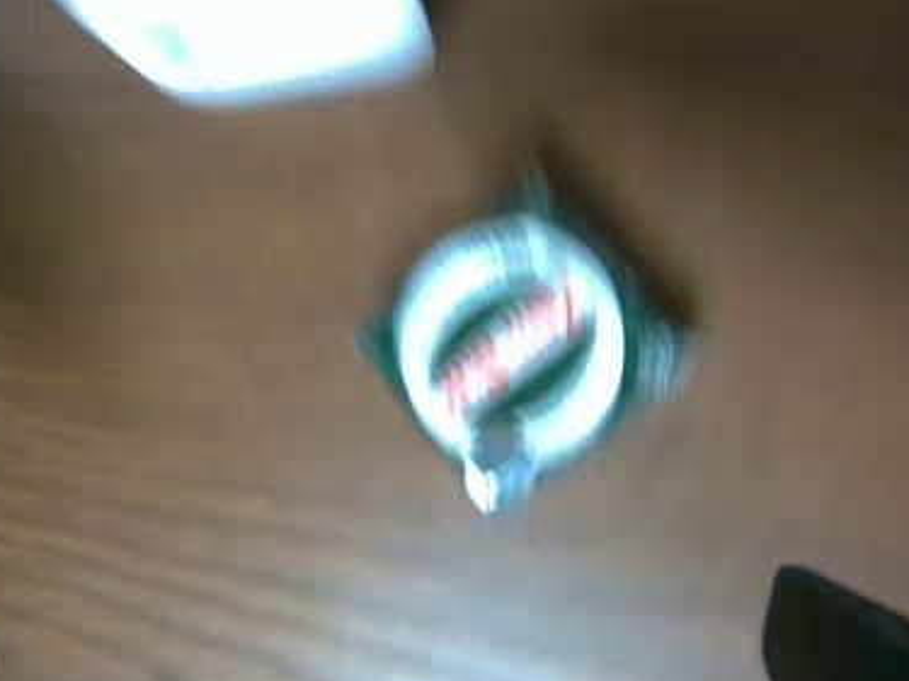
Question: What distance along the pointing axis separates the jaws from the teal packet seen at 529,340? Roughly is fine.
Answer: 10 centimeters

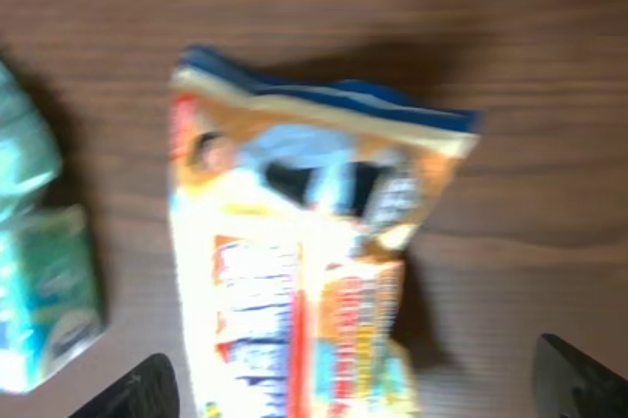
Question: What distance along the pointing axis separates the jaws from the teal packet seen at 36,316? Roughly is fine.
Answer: 10 centimeters

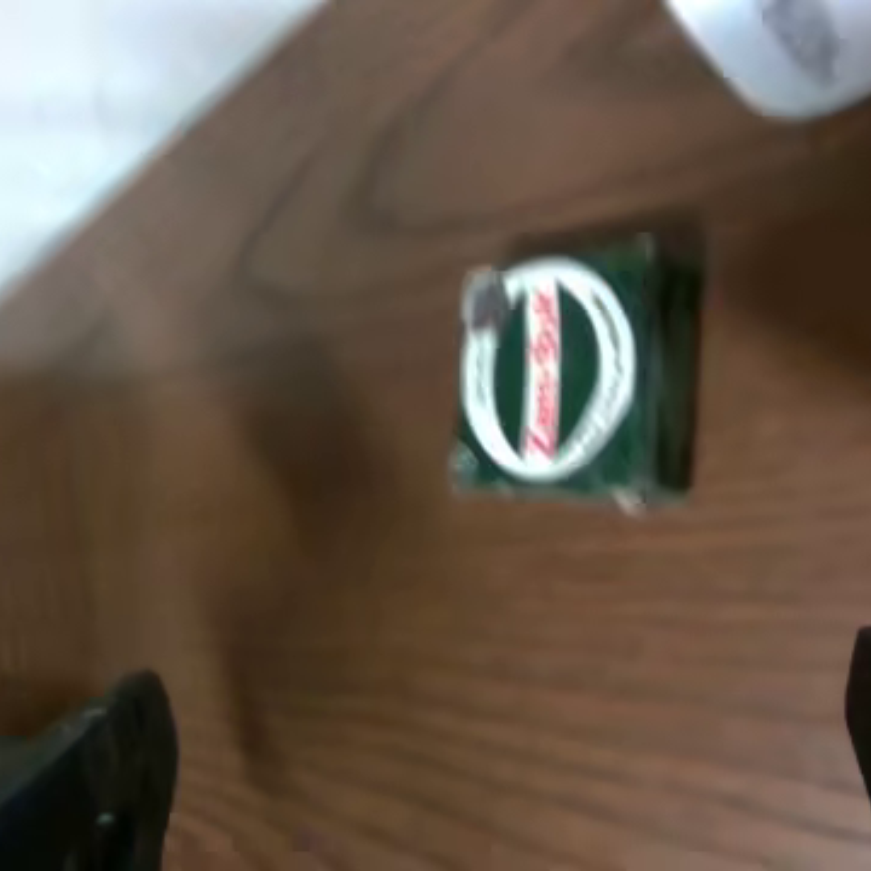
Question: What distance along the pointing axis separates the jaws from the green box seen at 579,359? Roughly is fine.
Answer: 11 centimeters

